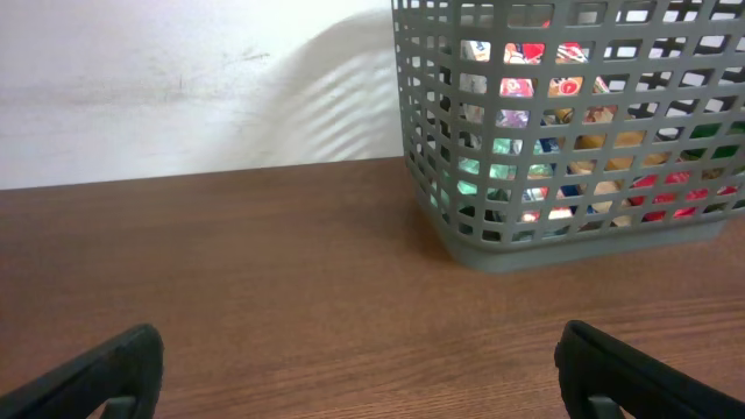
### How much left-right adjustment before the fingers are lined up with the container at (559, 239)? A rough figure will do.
right by 18 centimetres

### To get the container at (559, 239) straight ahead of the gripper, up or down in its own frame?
down

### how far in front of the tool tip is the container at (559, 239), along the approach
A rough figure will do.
about 25 centimetres

